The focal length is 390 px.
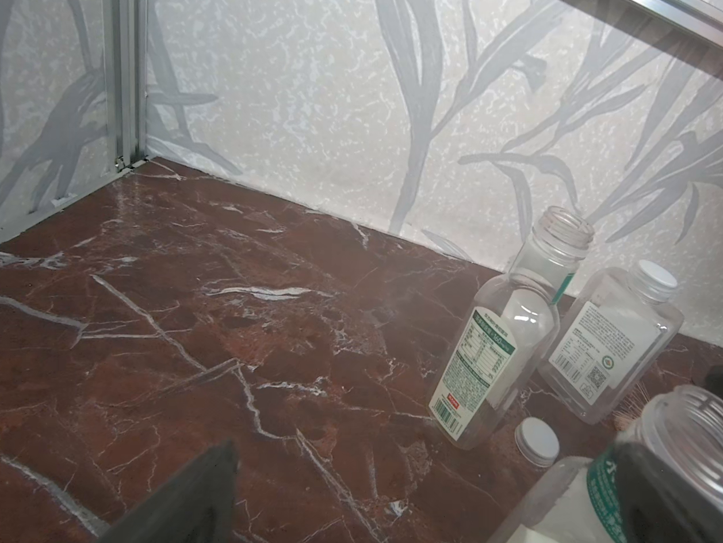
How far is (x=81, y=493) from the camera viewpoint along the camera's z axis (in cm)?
25.9

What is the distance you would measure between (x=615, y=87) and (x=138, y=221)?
0.607 metres

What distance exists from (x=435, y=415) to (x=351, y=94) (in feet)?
1.305

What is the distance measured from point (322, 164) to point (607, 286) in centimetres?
41.0

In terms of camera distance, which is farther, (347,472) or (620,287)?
(620,287)

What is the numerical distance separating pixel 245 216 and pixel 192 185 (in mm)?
82

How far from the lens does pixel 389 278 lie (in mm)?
492

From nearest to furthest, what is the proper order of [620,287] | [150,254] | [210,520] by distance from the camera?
[210,520] → [620,287] → [150,254]

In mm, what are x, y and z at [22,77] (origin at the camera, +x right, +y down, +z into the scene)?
(-328, -181, 428)

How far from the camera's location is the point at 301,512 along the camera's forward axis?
0.896 ft

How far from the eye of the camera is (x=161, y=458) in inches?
11.08

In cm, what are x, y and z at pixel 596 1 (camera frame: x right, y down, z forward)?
(29.0, -31.3, 41.9)

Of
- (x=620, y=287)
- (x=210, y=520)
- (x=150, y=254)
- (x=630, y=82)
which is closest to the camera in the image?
(x=210, y=520)

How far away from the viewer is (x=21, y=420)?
0.928 ft

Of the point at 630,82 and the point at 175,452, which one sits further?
the point at 630,82

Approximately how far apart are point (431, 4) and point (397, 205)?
10.21 inches

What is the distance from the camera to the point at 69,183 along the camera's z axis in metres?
0.536

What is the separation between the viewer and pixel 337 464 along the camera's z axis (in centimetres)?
30.1

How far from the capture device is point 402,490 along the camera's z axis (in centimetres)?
29.7

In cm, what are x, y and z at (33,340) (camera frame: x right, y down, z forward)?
(-23.2, 4.5, 32.5)

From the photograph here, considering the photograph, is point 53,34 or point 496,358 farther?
point 53,34

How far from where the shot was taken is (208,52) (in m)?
0.522

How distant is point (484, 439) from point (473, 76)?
41.4 cm
